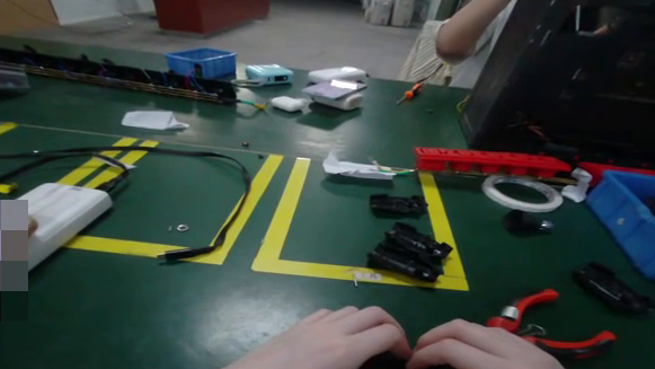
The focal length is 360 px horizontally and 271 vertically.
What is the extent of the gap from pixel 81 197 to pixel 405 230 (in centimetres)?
32.9

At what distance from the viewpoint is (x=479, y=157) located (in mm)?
498

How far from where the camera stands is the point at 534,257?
371 mm

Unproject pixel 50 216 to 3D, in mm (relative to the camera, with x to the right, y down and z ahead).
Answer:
(-253, 40, 329)

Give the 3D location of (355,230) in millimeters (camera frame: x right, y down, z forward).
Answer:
(31, 67, 383)

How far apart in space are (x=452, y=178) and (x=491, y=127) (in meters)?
0.17

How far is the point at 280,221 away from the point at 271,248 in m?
0.05

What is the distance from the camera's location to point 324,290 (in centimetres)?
30.3

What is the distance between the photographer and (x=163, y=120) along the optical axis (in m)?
0.60

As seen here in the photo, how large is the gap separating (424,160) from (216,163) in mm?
281

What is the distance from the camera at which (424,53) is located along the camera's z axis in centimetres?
140.3

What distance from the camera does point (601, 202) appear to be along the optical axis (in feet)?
1.52

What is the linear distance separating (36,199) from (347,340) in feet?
1.12

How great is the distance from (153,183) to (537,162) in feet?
1.64

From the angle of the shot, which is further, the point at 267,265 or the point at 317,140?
the point at 317,140

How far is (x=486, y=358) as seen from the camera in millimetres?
186

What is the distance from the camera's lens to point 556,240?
405mm

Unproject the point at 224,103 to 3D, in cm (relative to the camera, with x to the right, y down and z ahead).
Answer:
(-20.0, -20.5, 74.8)

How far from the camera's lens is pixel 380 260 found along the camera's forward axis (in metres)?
0.34
